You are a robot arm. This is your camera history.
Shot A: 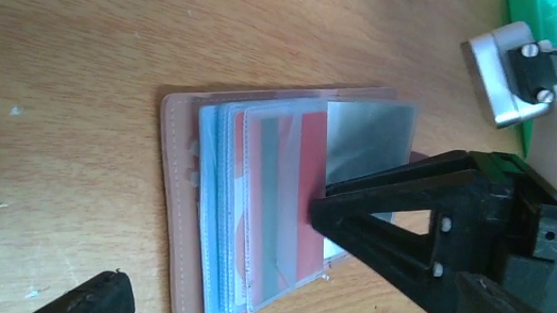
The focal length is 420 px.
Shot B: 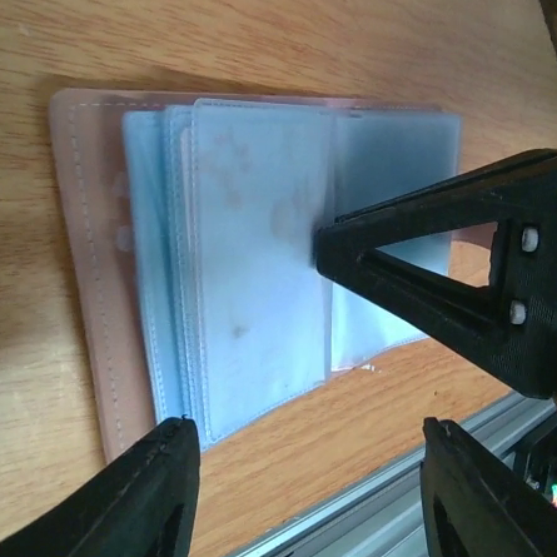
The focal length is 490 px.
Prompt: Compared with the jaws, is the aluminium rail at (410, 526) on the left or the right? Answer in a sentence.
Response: From the hand's current position, the aluminium rail at (410, 526) is to the right.

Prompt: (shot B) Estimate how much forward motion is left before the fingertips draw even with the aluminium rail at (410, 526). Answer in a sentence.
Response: The forward offset of the aluminium rail at (410, 526) from the gripper's fingertips along the gripper's pointing direction is 11.4 centimetres.

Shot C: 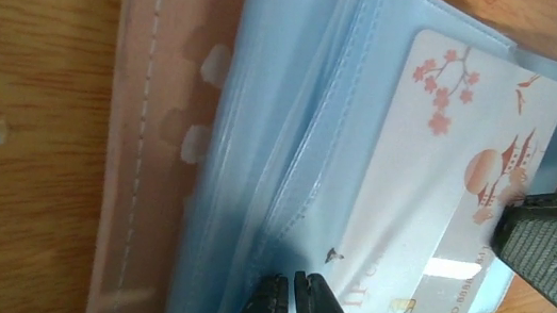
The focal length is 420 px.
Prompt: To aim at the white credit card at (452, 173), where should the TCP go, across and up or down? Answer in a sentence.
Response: In the wrist camera view, aligning the jaws with the white credit card at (452, 173) takes a move of 4.1 centimetres right and 2.0 centimetres up.

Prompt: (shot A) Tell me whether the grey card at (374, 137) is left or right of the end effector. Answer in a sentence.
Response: Aligning the TCP with the grey card at (374, 137) requires a shift to the right.

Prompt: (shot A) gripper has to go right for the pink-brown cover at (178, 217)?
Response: Nope.

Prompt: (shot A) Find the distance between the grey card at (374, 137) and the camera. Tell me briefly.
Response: The grey card at (374, 137) sits 23.6 centimetres from the camera.

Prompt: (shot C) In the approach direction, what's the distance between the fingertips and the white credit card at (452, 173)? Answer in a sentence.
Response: Ignoring sideways offset, the white credit card at (452, 173) is ahead of the fingertips along the gripper's pointing direction by 2.2 centimetres.

